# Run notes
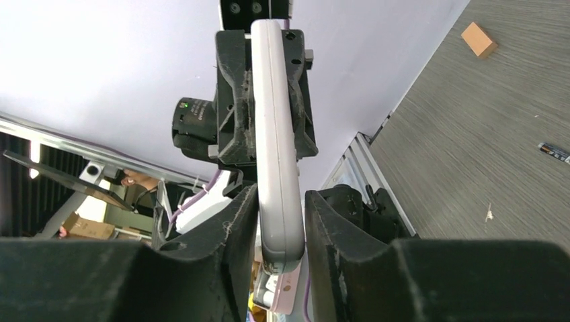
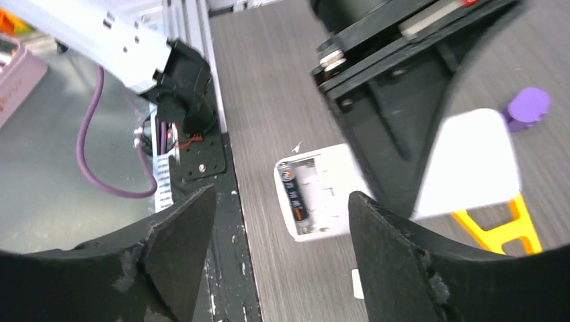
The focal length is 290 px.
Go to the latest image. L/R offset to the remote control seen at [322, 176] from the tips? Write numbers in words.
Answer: right by twenty-five millimetres
